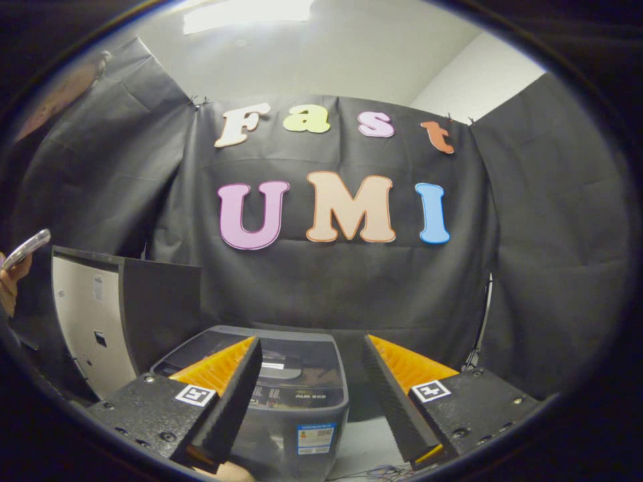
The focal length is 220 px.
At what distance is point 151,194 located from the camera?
59.8 cm

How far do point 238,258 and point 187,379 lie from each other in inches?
21.87

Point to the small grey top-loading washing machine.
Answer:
[291,409]

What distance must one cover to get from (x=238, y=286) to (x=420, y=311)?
0.541 m

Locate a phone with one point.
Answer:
(26,248)

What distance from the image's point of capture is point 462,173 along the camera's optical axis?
0.687 m

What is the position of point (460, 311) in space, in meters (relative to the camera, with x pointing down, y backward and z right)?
(0.262, -0.587, 0.463)

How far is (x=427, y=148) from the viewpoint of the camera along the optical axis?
0.691m

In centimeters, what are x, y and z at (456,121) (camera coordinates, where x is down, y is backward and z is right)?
(-66.8, -75.2, 65.0)

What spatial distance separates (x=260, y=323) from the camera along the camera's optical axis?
1.836ft

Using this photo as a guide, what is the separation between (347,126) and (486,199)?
0.617 meters

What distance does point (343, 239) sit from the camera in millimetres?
603

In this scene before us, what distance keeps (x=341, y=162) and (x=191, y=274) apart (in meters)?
0.554

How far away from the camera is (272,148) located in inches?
25.62

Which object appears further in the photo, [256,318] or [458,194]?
[458,194]

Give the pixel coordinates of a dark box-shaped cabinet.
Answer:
(113, 314)

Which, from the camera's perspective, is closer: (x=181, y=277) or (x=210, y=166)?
(x=181, y=277)

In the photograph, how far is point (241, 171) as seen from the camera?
25.03 inches

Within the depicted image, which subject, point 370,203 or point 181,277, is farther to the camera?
point 370,203

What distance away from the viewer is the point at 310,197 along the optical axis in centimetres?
61.6
